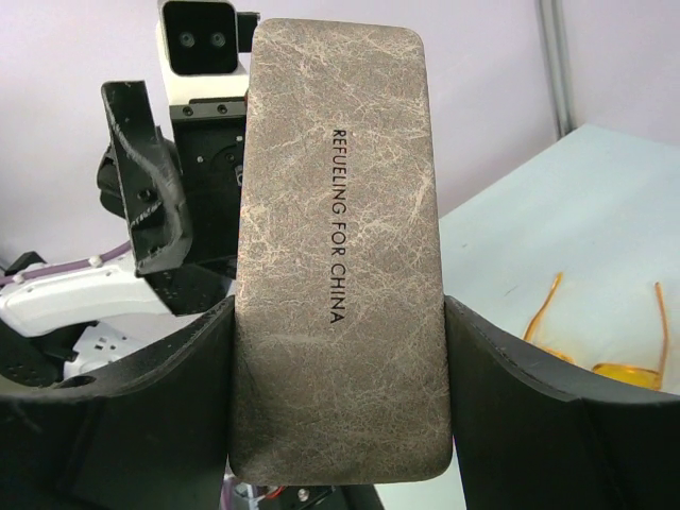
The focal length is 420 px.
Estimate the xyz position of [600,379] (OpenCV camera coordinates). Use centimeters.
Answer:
(4.8, 2.3, 7.7)

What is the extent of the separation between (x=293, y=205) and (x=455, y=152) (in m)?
0.749

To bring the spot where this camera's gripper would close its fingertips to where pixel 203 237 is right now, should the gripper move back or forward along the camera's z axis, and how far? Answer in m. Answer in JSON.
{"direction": "forward", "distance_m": 0.098}

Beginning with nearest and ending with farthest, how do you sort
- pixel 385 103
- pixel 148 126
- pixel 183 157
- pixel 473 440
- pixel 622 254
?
pixel 473 440 < pixel 385 103 < pixel 148 126 < pixel 183 157 < pixel 622 254

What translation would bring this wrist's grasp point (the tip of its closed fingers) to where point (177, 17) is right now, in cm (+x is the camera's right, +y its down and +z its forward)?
(-10.0, -16.3, 10.0)

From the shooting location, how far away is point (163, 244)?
22.1cm

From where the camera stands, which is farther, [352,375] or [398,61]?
[398,61]

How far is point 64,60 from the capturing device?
1.872 feet

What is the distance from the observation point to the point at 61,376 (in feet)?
1.424

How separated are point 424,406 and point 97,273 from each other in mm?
349

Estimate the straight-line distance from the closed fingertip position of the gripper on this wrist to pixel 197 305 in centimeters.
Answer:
23.9

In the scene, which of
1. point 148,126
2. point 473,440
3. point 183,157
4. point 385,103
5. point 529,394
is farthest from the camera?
point 183,157

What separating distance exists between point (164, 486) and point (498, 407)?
0.072 metres

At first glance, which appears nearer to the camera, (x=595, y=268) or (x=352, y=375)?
(x=352, y=375)

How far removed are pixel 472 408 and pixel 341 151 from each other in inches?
3.55

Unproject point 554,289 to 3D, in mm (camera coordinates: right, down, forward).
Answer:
(307, 46, 607)

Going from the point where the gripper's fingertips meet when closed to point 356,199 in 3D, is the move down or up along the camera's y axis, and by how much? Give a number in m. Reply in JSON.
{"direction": "up", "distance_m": 0.036}

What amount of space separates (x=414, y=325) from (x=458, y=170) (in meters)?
0.773

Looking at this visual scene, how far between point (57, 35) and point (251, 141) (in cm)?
60.6

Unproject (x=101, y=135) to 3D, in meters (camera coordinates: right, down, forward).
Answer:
(-0.372, -0.188, 0.629)

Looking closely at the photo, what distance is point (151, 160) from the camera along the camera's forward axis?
0.209 m

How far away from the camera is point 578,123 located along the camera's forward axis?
860 millimetres

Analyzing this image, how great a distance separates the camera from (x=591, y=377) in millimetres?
78

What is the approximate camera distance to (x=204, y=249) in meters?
0.246

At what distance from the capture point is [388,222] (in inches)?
5.37

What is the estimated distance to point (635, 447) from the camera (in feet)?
0.171
